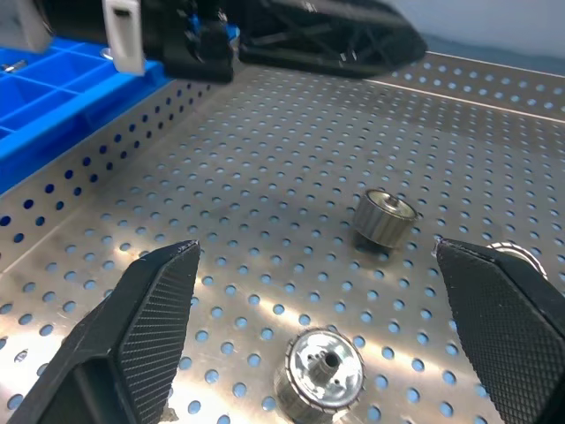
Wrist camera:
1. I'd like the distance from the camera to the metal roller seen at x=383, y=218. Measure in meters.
It's 0.236 meters away.
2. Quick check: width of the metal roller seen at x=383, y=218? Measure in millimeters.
That'd be about 37 millimeters.
